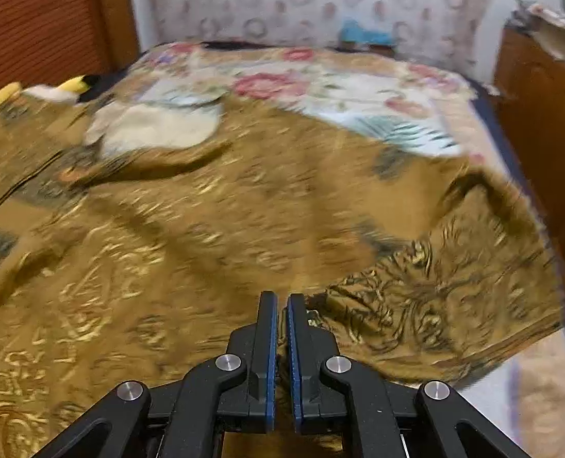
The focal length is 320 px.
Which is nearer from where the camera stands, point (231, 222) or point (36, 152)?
point (231, 222)

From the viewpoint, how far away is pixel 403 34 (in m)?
1.538

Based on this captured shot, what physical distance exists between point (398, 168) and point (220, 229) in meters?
0.152

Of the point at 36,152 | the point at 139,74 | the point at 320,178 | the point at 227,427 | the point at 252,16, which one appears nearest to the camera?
the point at 227,427

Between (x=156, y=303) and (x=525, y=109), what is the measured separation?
184.5cm

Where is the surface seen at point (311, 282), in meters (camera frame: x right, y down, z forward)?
(0.015, 0.029, 0.170)

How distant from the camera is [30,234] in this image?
0.194 metres

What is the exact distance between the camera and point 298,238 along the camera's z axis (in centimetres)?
19.7

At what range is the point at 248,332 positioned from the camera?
3.71 inches

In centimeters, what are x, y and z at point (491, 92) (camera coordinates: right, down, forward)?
(129.5, -83.2, 151.9)

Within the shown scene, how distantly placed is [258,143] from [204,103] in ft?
0.364

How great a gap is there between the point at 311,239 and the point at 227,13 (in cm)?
206.7

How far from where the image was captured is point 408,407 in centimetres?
6.5

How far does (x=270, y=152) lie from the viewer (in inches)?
10.30

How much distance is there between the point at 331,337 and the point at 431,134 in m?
0.269

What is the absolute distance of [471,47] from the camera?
1457 mm

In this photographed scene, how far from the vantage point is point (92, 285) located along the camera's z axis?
0.178 m

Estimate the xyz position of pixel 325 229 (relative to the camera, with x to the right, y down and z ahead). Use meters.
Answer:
(0.027, 0.000, 0.198)

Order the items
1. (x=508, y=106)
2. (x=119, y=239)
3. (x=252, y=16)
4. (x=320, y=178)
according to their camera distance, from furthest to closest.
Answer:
(x=252, y=16) → (x=508, y=106) → (x=320, y=178) → (x=119, y=239)

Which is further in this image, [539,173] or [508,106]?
[508,106]

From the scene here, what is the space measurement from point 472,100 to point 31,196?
128.2cm

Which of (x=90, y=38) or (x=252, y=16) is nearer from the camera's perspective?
(x=90, y=38)

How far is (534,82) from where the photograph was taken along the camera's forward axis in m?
1.092
